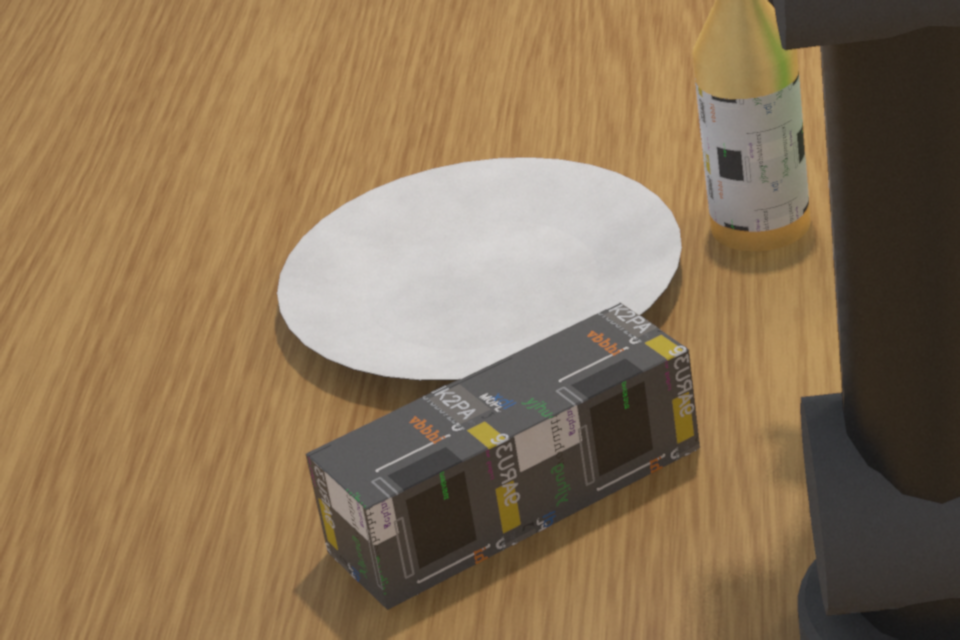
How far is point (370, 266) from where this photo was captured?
1605 millimetres

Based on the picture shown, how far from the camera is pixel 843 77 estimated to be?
100.0 centimetres

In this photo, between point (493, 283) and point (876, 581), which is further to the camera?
point (493, 283)

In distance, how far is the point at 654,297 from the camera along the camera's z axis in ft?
4.918

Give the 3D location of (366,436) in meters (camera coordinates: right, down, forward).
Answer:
(-0.062, 0.064, 1.334)

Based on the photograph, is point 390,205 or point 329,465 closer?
point 329,465

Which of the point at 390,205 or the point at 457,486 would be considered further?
the point at 390,205

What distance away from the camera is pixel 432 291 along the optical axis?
1572 mm

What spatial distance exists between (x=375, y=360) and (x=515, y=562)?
0.680 feet

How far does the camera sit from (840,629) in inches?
47.33

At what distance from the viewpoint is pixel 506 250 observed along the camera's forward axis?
160.1 centimetres

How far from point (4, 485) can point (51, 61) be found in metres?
0.570

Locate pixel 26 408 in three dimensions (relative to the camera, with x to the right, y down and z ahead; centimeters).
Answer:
(-28.4, 5.5, 153.3)

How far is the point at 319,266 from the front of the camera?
1597 mm

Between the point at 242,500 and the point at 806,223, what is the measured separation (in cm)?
41.5

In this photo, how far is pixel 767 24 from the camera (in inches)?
58.85

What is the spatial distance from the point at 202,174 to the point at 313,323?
0.259m

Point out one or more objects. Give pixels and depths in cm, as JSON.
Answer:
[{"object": "plate", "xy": [474, 264], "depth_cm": 159.2}]
